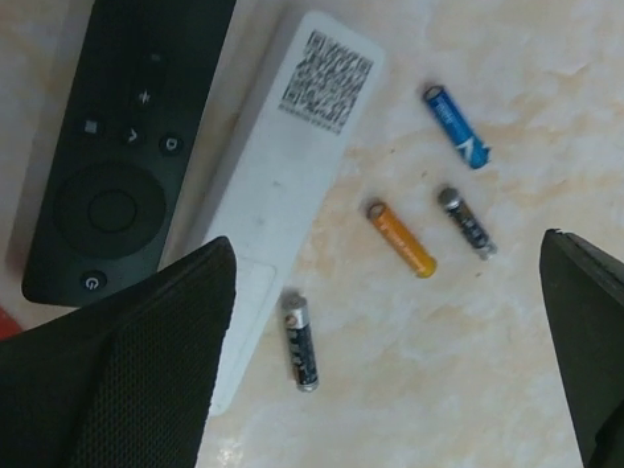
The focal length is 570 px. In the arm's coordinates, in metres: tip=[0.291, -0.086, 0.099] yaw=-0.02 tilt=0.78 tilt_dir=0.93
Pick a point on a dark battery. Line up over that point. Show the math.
Dark battery: pixel (466, 221)
Going straight down, the gripper lands at: (303, 186)
Error right in the image ≈ 0.081 m
Error up in the image ≈ -0.030 m
Image right, in the arm's axes = (cos(yaw), sin(yaw)) = (cos(-0.02), sin(-0.02)) = (1.000, -0.020)
Image up, in the arm's axes = (-sin(yaw), cos(yaw)) = (0.020, 1.000)
Move = error right · image right + error up · image up = 0.081 · (1.000, -0.020) + (-0.030) · (0.020, 1.000) = (0.080, -0.032) m
Target = tip + move = (0.291, -0.086) + (0.080, -0.032) = (0.371, -0.118) m
Length of the move = √(0.080² + (-0.032)²) = 0.086 m
Lined up before moving (within 0.02 m)? 0.086 ≥ 0.02, so no
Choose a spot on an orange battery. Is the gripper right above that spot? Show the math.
Orange battery: pixel (401, 238)
Going straight down, the gripper lands at: (303, 186)
Error right in the image ≈ 0.048 m
Error up in the image ≈ -0.032 m
Image right, in the arm's axes = (cos(yaw), sin(yaw)) = (cos(-0.02), sin(-0.02)) = (1.000, -0.020)
Image up, in the arm's axes = (-sin(yaw), cos(yaw)) = (0.020, 1.000)
Move = error right · image right + error up · image up = 0.048 · (1.000, -0.020) + (-0.032) · (0.020, 1.000) = (0.047, -0.033) m
Target = tip + move = (0.291, -0.086) + (0.047, -0.033) = (0.338, -0.119) m
Length of the move = √(0.047² + (-0.033)²) = 0.057 m
Lined up (within 0.02 m)? 0.057 ≥ 0.02, so no
